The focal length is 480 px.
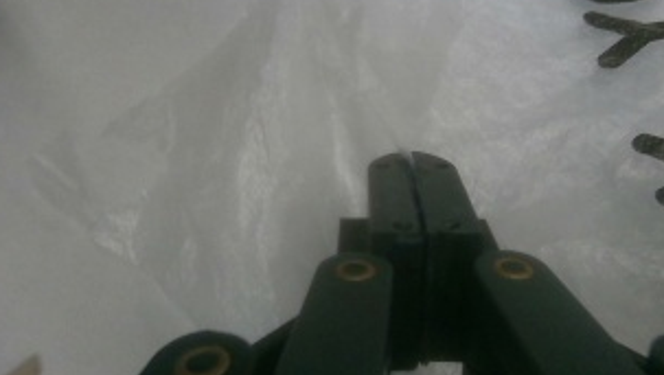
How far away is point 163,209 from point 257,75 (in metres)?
0.04

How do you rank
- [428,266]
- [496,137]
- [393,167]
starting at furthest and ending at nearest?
[496,137] > [393,167] > [428,266]

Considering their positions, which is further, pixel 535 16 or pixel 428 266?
pixel 535 16

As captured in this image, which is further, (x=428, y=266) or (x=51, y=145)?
(x=51, y=145)

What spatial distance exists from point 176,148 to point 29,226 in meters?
0.04

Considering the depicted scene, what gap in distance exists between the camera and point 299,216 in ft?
0.40

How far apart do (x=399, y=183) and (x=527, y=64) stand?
0.07m

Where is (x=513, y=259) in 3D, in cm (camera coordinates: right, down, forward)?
(2.8, 1.1, 7.2)

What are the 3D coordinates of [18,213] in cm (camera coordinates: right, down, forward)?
(-8.0, 0.7, 12.8)

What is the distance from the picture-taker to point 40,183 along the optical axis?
131 mm

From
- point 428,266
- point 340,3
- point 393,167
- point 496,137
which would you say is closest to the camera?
point 428,266

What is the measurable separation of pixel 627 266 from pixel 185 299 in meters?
0.10

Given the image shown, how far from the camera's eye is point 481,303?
0.07 metres

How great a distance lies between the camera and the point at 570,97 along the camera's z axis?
0.12 m

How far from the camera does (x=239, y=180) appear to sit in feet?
0.41

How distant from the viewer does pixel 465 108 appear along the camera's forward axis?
126 millimetres

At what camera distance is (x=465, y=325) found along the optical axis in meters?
0.08

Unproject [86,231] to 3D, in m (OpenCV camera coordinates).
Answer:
(-0.062, 0.011, 0.125)

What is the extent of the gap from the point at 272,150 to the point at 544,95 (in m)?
0.07

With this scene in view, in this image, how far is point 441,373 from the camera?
0.09 m

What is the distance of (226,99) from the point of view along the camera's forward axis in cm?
13.4

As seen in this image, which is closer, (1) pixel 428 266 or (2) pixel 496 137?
(1) pixel 428 266

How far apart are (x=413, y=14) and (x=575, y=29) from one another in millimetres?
47
